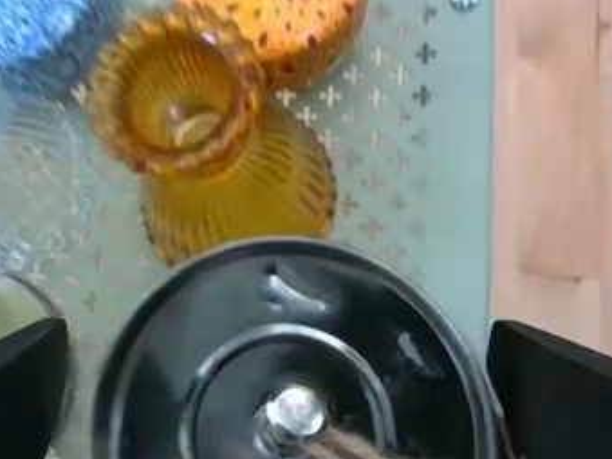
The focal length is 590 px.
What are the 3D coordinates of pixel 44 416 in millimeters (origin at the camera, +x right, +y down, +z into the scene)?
(-43, 31, 91)

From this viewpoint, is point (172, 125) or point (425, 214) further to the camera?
point (425, 214)

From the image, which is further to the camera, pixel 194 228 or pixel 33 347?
pixel 194 228

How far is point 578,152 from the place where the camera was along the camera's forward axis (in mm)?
384

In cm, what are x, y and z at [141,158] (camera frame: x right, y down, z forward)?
(-3.6, -1.5, 12.4)

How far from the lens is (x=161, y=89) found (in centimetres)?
12.7

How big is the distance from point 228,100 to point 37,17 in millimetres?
96

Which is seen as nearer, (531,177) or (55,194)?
(55,194)

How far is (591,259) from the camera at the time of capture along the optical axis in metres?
0.376

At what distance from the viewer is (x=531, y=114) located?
38.5cm

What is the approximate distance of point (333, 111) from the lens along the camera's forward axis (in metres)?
0.213

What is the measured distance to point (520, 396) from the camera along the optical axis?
10.2 centimetres

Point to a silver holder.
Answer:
[296,391]

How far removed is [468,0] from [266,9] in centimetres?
8.3

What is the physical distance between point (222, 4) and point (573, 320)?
0.947 ft

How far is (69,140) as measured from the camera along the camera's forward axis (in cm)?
21.2

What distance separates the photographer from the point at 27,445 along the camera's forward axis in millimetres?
85

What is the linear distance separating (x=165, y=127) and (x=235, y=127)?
1.7cm
